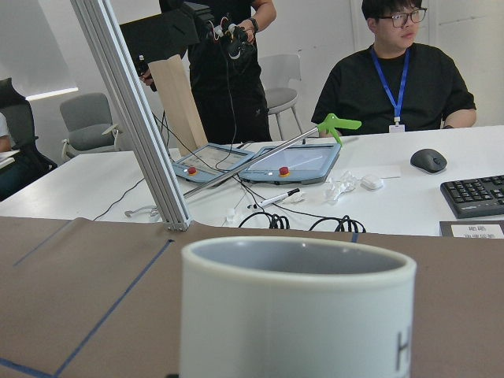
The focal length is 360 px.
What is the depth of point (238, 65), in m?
1.640
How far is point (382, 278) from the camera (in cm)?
11.1
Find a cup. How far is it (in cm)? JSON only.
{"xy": [277, 307], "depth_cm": 10.6}
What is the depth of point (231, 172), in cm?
119.3
